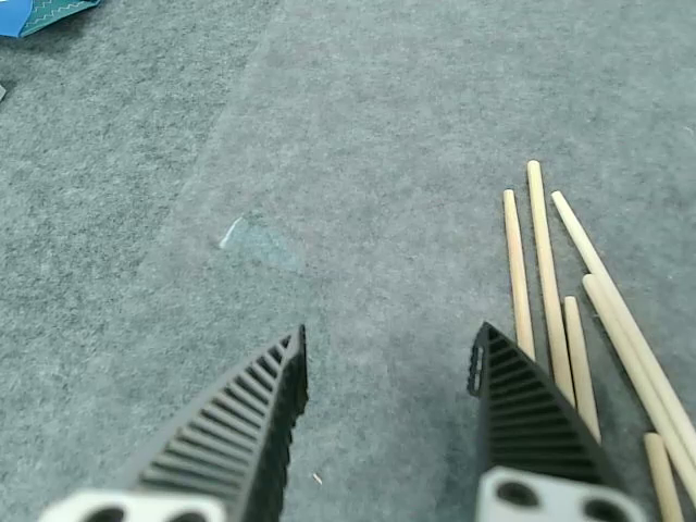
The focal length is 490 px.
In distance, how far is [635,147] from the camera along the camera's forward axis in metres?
0.229

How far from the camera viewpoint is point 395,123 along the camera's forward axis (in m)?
0.258

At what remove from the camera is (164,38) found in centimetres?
32.5

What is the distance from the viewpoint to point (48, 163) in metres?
0.282

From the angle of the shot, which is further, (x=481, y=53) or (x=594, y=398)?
(x=481, y=53)

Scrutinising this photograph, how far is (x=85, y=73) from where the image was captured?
0.319 meters

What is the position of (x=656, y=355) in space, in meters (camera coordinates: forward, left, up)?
(0.185, -0.116, -0.035)

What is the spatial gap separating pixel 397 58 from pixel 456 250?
0.428 ft

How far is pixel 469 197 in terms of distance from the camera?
230 millimetres

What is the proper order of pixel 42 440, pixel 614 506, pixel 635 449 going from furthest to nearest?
1. pixel 42 440
2. pixel 635 449
3. pixel 614 506

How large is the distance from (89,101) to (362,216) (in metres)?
0.197

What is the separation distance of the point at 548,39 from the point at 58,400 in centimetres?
30.3

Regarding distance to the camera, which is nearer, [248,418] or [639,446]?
[248,418]

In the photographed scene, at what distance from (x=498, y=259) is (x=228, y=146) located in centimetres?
15.4

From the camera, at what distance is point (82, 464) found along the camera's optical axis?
196mm

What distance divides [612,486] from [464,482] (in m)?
0.108

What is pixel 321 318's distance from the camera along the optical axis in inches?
8.32

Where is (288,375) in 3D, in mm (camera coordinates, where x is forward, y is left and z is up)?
(110, 13, -26)

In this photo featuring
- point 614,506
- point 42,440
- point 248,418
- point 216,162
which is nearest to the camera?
point 614,506

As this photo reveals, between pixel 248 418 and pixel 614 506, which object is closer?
pixel 614 506

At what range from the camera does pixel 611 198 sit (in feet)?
0.717

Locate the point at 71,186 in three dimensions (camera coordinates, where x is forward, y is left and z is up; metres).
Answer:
(0.271, 0.151, 0.041)
